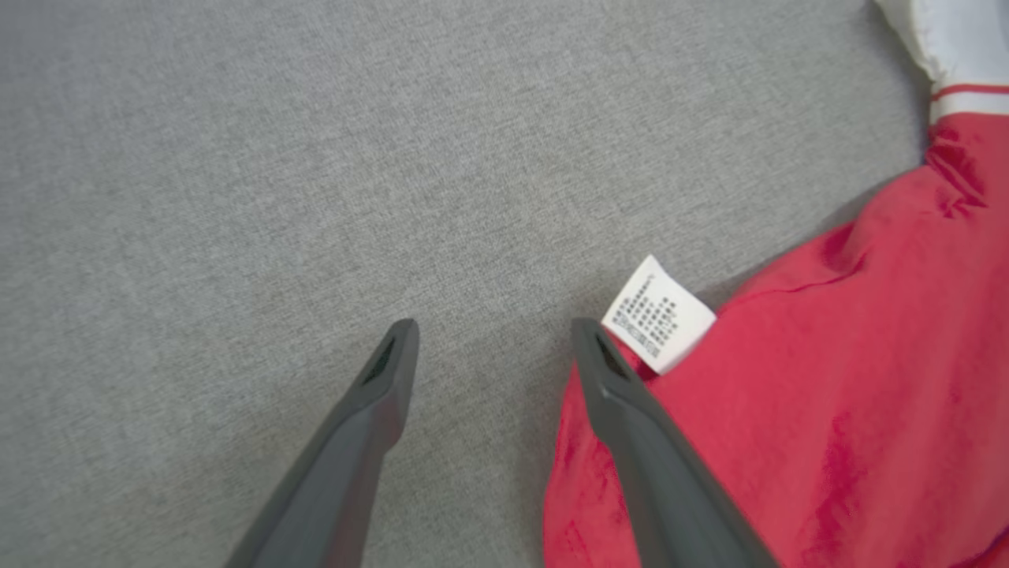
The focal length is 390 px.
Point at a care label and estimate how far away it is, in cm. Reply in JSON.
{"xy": [658, 313], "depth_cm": 11.3}
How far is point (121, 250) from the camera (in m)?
0.12
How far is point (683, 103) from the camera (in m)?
0.15
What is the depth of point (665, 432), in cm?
6.8
